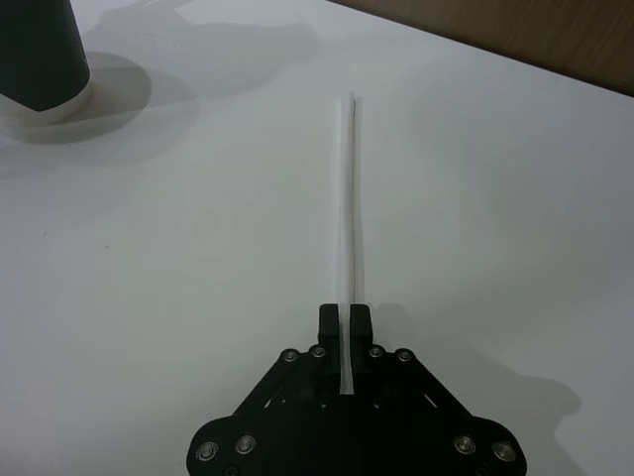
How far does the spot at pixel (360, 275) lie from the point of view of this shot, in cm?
18.9 centimeters
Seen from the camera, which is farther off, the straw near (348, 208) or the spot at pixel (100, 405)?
the straw near (348, 208)
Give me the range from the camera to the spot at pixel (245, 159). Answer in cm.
22.1 centimeters
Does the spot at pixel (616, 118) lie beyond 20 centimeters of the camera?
yes
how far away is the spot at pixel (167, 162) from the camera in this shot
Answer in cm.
21.4 centimeters
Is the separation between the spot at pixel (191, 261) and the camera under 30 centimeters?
yes
